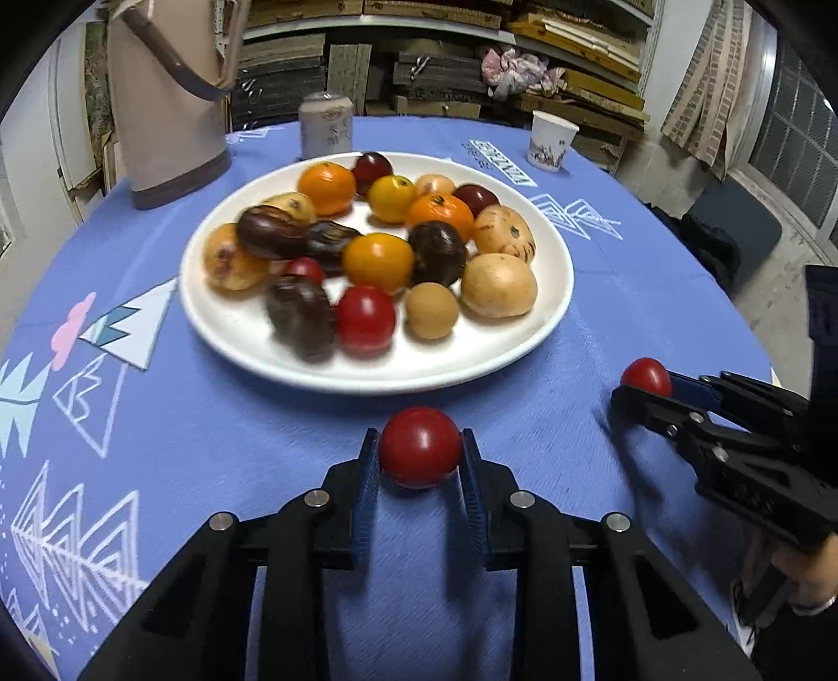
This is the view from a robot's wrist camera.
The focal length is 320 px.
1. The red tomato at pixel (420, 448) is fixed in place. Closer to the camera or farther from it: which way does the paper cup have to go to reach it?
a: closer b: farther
a: closer
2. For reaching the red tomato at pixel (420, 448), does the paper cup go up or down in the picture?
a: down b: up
a: down
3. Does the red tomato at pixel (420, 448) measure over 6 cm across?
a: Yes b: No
b: No
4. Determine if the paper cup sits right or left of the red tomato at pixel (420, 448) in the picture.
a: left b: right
b: right
